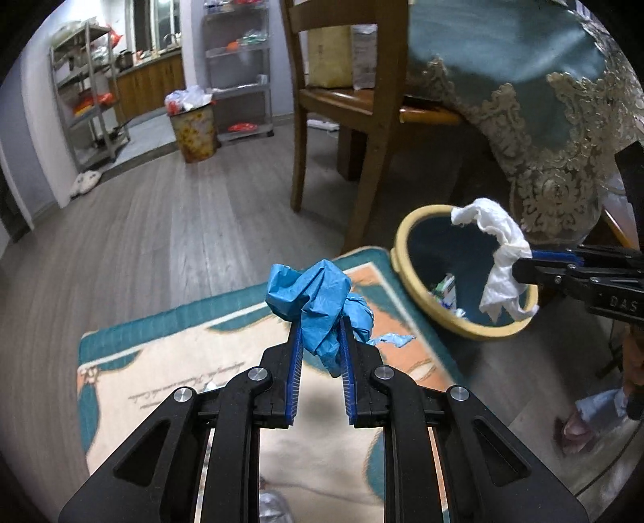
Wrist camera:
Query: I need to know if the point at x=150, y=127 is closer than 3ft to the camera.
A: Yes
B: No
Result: B
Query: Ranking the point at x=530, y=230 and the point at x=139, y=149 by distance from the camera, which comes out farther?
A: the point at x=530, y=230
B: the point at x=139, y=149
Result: B
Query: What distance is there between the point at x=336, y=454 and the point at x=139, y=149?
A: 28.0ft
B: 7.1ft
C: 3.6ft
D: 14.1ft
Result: B
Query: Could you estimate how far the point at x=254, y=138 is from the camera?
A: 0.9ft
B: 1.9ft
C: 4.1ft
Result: C
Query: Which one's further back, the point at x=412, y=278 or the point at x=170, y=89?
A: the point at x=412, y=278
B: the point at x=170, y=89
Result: B
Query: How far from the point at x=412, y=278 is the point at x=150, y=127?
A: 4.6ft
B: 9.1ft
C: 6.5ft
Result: B
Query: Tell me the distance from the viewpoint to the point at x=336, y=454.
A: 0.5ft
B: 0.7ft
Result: B
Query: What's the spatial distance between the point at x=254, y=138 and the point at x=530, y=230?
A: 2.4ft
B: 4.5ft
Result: B
